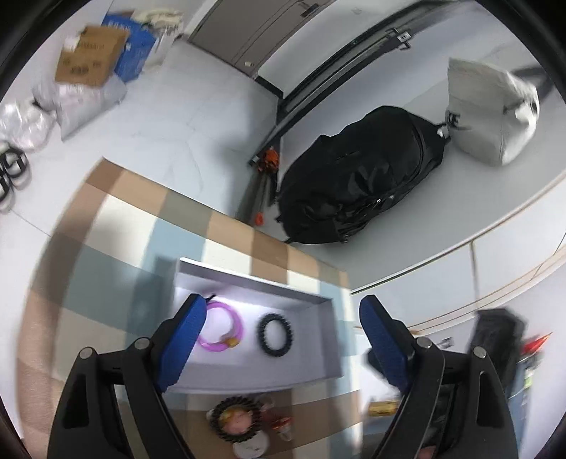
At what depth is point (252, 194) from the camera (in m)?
0.991

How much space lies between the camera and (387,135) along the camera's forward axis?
413 mm

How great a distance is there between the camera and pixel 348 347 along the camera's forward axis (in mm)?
316

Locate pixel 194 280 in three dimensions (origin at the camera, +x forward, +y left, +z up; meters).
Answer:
(0.180, 0.078, -0.044)

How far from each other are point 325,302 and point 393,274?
27.2cm

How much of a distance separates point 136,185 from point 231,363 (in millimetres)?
221

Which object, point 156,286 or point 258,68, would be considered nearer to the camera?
point 156,286

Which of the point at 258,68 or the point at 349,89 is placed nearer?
the point at 349,89

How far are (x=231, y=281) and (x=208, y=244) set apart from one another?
7.8 centimetres

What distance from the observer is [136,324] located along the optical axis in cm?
14.8

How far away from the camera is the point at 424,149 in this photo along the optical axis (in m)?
0.372

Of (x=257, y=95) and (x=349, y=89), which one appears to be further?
(x=257, y=95)

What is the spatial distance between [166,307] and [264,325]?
126mm

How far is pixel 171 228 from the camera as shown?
8.69 inches

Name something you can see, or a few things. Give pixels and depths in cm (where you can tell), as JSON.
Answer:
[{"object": "black backpack", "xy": [361, 184], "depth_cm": 43.9}, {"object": "grey tray", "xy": [254, 280], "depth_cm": 18.9}, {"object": "black beaded bracelet", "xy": [275, 335]}, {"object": "purple ring bracelet", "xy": [222, 332]}]

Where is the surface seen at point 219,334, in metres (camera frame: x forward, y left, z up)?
(0.195, 0.063, -0.104)

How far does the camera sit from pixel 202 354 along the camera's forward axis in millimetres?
172

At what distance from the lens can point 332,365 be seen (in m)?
0.208
